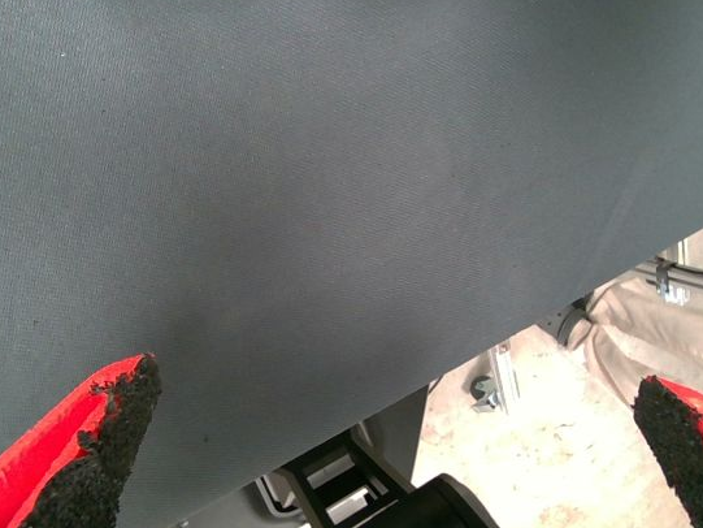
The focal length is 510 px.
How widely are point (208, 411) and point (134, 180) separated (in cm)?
8.4

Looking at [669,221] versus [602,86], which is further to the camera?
[669,221]

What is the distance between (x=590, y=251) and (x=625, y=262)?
1.06 inches

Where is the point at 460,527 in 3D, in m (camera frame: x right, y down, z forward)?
(0.098, 0.237, 0.452)

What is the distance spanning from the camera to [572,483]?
5.251 feet

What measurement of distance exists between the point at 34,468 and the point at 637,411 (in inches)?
4.10

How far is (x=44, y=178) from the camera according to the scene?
0.14 m

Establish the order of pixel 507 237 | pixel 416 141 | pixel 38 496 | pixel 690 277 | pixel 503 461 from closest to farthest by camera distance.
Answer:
pixel 38 496 < pixel 416 141 < pixel 507 237 < pixel 690 277 < pixel 503 461

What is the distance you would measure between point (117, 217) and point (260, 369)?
7.2cm

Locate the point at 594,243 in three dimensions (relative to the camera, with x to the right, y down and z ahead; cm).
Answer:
(11.6, -1.0, 24.0)

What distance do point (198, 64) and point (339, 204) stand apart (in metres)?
0.07

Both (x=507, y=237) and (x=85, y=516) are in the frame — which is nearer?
(x=85, y=516)

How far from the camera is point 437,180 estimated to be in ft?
0.65

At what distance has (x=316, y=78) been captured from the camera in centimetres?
16.7

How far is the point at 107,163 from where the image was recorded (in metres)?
0.15

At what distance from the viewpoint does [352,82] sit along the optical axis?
0.568 ft

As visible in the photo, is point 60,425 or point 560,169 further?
point 560,169

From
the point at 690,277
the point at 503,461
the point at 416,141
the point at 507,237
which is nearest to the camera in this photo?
the point at 416,141

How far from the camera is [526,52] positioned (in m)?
0.20

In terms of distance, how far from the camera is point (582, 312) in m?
1.38

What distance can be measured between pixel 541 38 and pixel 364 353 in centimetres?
14.4

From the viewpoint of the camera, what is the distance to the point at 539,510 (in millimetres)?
1568

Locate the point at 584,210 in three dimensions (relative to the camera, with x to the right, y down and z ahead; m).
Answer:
(0.107, -0.025, 0.232)
